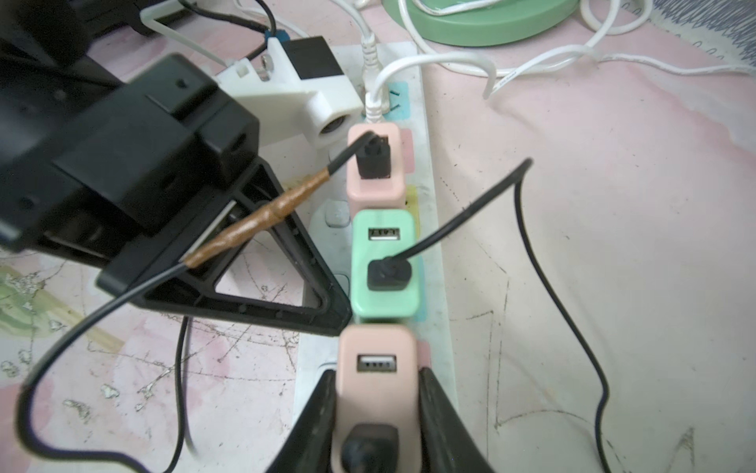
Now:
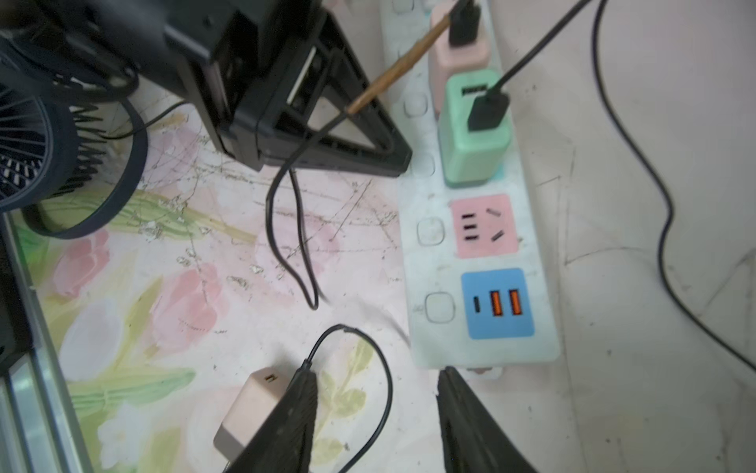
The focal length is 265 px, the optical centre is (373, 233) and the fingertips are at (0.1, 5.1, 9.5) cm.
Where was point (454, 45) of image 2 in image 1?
[364, 177]
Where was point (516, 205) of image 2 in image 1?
[436, 356]
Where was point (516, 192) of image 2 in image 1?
[438, 338]
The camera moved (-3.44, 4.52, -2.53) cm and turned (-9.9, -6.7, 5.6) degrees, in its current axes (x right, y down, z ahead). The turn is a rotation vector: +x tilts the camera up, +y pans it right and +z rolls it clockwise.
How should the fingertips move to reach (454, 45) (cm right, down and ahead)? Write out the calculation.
Match in image 1: (364, 177)
Lens distortion: small, but non-square pixels can throw off triangulation
Estimated depth ≈ 13.1 cm
Right of the camera ≈ 4.0 cm
Down from the camera ≈ -8.7 cm
From the fingertips = (right, down, depth) - fingertips = (4.0, -8.7, 13.1) - (0.1, 5.1, 9.5) = (3.9, -13.8, 3.6) cm
Would closing now pinch that exact spot? no
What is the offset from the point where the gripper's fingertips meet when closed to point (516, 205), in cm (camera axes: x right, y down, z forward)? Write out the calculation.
Match in image 1: (436, 356)
Lens distortion: small, but non-square pixels can throw off triangulation
Estimated depth ≈ 15.5 cm
Right of the camera ≈ 8.3 cm
Down from the camera ≈ -1.5 cm
From the fingertips = (right, down, depth) - fingertips = (8.3, -1.5, 15.5) - (0.1, 5.1, 9.5) = (8.2, -6.6, 6.0) cm
Would closing now pinch that exact spot? no
